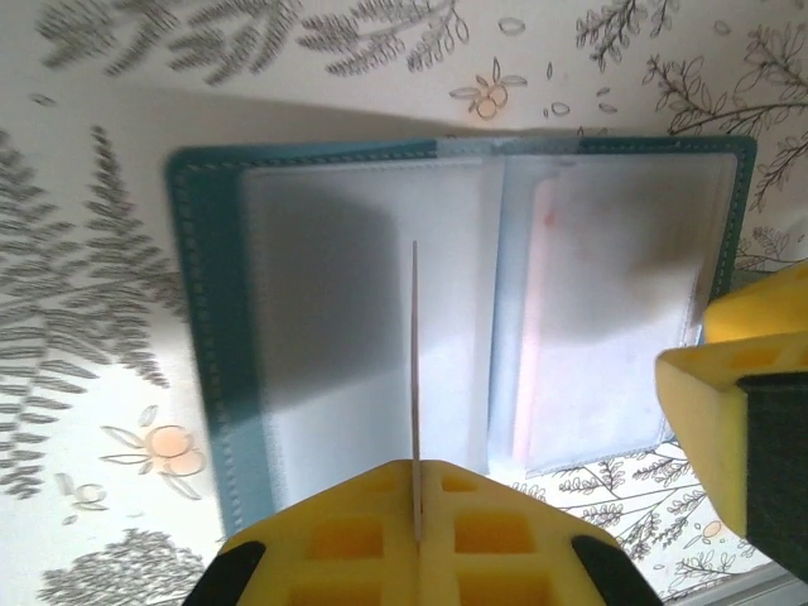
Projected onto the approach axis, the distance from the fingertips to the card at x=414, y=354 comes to 0.044 meters.
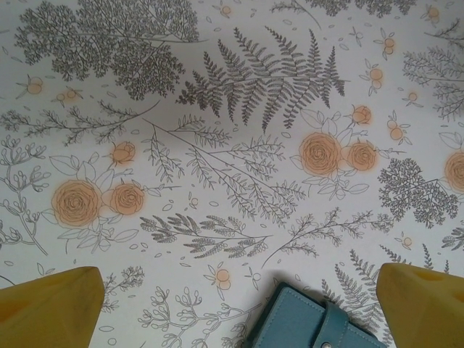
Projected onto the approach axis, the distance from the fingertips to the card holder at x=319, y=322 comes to 0.083 meters.
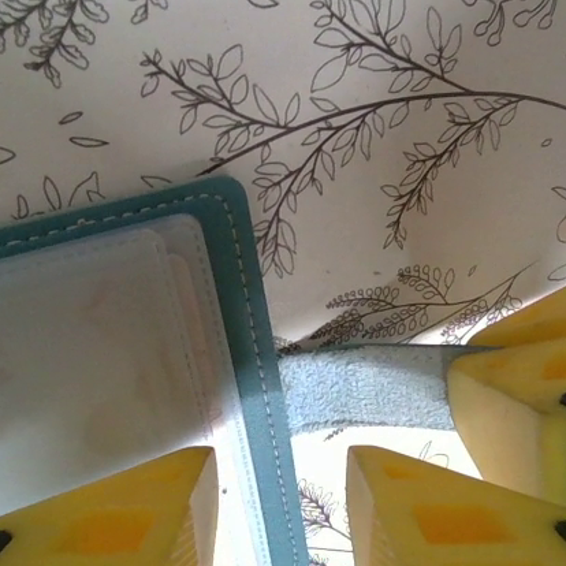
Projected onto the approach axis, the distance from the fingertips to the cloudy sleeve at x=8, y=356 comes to 0.007 meters.
